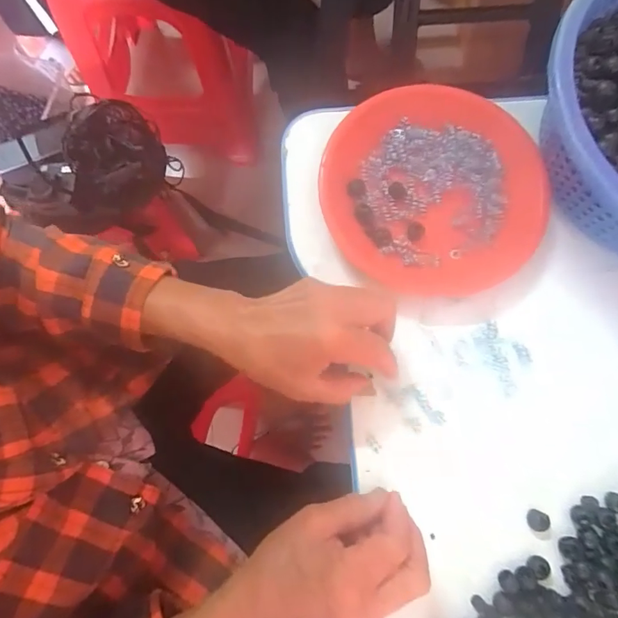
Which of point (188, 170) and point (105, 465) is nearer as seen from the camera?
point (105, 465)

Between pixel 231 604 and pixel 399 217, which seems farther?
pixel 399 217

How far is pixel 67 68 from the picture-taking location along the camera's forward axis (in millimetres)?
1061

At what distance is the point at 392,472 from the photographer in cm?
36.1

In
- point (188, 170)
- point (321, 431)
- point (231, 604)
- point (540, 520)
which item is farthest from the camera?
point (188, 170)

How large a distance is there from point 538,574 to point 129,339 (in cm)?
35.7

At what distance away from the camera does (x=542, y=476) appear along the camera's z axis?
359 mm

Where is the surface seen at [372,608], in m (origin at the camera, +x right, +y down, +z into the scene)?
(0.041, 0.192, 0.294)

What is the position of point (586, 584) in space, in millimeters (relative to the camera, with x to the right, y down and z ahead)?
(203, 201, 336)

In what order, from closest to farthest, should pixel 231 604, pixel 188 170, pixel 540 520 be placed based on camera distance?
1. pixel 231 604
2. pixel 540 520
3. pixel 188 170

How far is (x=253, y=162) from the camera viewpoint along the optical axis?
106.1 cm

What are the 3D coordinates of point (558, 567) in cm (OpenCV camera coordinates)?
(18.9, 19.5, 34.7)

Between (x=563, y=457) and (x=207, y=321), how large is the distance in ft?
0.98

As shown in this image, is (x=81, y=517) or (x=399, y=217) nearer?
(x=81, y=517)

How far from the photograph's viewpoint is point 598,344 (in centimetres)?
36.9

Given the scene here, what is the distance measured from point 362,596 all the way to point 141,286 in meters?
0.26

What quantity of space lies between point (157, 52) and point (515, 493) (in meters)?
1.28

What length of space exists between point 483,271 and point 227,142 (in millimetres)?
811

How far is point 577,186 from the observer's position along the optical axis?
35.4cm

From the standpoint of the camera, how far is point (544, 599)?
0.34 metres

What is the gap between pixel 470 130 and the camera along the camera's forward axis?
0.40 m

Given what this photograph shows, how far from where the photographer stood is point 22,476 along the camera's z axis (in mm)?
277

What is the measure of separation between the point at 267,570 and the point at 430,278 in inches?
10.13
